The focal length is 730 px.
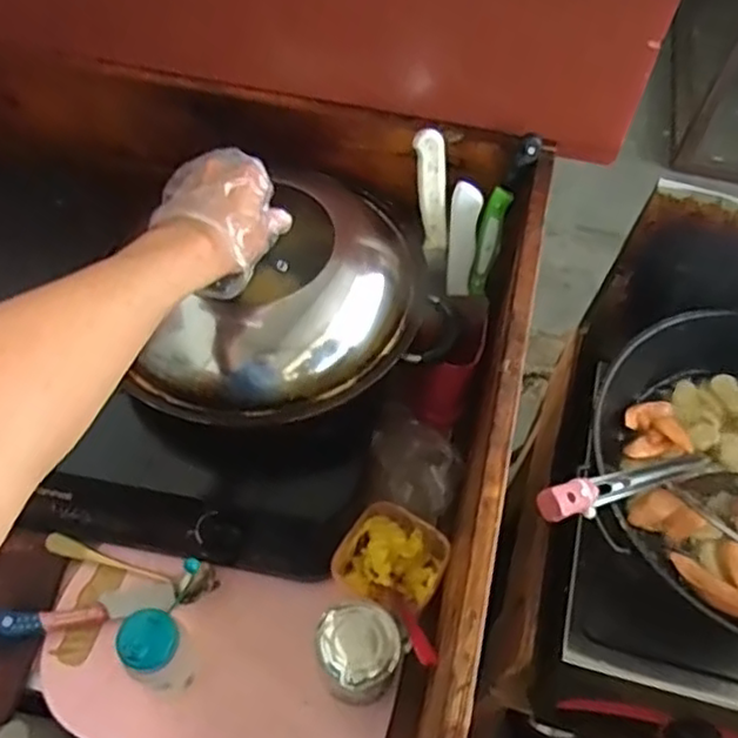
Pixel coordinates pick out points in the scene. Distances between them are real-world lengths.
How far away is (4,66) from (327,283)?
0.42 m

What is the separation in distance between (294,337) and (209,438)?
25.9 cm

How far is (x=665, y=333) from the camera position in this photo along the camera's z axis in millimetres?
705

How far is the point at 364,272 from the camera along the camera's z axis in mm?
717

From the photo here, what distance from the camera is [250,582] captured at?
71.9 cm

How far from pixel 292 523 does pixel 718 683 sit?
0.42m

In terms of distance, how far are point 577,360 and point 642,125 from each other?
168.5cm

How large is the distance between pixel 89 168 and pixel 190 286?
381 mm

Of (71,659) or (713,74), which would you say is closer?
(71,659)

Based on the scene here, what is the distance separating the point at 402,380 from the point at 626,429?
28.2 cm

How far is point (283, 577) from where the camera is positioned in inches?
27.91

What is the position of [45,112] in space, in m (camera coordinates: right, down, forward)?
(-0.341, -0.270, 0.764)

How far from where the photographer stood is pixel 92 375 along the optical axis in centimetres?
41.4

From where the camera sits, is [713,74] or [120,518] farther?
[713,74]

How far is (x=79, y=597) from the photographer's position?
0.73 metres

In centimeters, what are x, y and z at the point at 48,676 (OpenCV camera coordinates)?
(-30.2, 29.0, 68.4)

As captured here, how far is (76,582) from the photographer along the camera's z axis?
0.73 meters

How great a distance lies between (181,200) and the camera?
55.3 cm

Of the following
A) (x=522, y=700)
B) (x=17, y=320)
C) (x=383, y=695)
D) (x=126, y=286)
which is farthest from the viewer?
(x=522, y=700)

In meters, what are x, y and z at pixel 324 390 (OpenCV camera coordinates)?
(-0.039, 0.019, 0.645)

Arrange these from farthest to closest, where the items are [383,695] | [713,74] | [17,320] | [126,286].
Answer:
[713,74] > [383,695] > [126,286] > [17,320]

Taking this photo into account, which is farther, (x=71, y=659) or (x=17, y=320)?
(x=71, y=659)

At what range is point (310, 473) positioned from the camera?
3.181 ft
